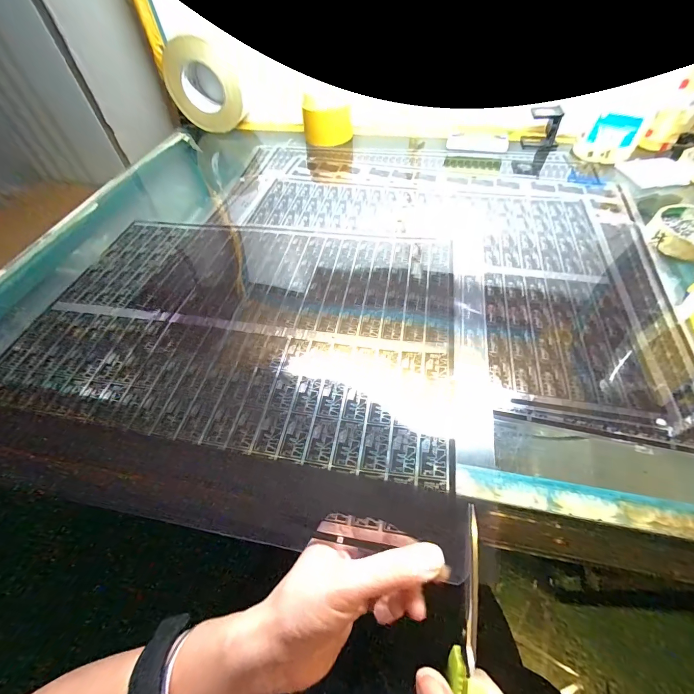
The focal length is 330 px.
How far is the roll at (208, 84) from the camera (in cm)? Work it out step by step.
Edges: (176, 36), (231, 131)
Physical span: about 19.8 cm
Apparent span = sqrt((231 - 176)^2 + (131 - 36)^2) = 110 px
Depth = focal length * physical span / apparent span = 330 * 19.8 / 110 = 59.4 cm
